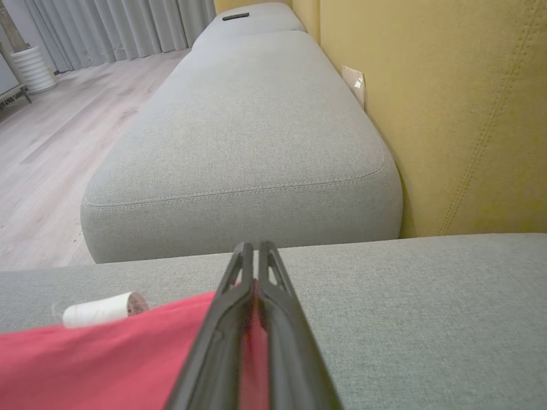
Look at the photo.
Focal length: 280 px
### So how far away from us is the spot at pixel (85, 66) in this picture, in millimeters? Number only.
3296

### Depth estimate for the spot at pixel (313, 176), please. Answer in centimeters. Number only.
43.7

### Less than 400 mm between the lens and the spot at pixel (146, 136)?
no

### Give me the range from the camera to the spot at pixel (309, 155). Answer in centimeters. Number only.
45.6

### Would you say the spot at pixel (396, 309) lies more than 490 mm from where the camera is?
no

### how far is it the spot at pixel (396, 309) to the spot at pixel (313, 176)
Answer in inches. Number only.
10.0

